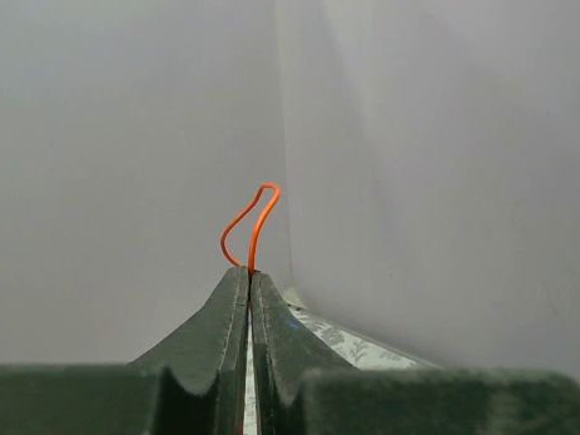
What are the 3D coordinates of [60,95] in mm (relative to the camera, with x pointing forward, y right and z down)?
(682, -329, -174)

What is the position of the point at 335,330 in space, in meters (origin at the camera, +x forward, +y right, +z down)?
(1.108, 0.100, 0.252)

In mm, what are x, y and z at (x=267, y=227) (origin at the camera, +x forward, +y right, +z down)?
(1137, -53, 23)

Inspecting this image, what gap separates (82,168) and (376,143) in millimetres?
526

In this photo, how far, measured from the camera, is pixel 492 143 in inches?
30.96

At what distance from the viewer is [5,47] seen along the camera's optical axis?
24.02 inches

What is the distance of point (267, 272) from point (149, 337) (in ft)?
1.140

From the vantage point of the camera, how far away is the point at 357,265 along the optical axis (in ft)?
3.532

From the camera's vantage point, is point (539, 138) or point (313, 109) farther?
point (313, 109)

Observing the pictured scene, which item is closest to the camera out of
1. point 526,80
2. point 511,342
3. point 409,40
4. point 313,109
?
point 526,80

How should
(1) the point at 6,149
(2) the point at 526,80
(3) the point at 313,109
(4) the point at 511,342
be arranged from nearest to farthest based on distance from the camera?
(1) the point at 6,149, (2) the point at 526,80, (4) the point at 511,342, (3) the point at 313,109

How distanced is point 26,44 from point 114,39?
0.437ft

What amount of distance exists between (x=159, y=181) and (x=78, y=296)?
0.240 m

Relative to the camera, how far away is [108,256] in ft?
2.678

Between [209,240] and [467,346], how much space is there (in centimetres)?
54.4

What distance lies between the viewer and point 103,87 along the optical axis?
72.9 centimetres

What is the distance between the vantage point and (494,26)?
720mm

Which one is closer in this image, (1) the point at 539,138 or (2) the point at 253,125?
(1) the point at 539,138

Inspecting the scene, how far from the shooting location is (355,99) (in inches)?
36.69

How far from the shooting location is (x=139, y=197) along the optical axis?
0.837 m

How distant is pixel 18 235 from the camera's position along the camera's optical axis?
68.6cm

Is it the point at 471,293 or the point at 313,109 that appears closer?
the point at 471,293

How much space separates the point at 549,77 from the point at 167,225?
653mm
